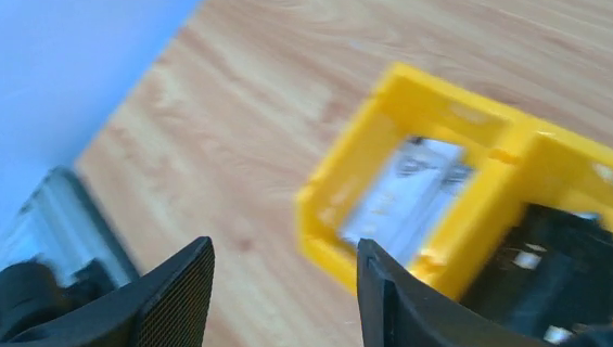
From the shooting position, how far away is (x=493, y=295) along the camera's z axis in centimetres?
34.3

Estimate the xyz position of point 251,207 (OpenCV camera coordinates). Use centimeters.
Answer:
(-5.9, 3.7, 50.0)

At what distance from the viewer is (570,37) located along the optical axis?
40.1 centimetres

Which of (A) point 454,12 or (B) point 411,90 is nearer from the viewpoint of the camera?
(B) point 411,90

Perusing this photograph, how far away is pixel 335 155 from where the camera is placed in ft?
1.238

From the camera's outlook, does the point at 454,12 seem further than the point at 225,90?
No

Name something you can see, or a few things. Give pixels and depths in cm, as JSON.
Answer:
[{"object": "cards", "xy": [406, 193], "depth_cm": 40.4}]

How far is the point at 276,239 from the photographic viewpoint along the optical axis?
0.470 metres

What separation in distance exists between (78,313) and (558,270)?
12.98 inches

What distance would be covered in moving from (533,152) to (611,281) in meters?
0.102

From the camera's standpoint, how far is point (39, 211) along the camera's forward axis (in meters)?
0.690

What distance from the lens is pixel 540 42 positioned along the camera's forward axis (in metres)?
0.412

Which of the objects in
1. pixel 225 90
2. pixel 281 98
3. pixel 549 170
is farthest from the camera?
pixel 225 90

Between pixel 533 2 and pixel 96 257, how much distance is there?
566 millimetres

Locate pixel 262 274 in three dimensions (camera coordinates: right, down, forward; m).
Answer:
(-0.044, 0.101, 0.461)

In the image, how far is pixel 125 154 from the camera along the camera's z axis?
25.22 inches

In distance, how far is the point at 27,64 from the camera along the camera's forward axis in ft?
2.016

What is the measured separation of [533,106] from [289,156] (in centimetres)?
23.8
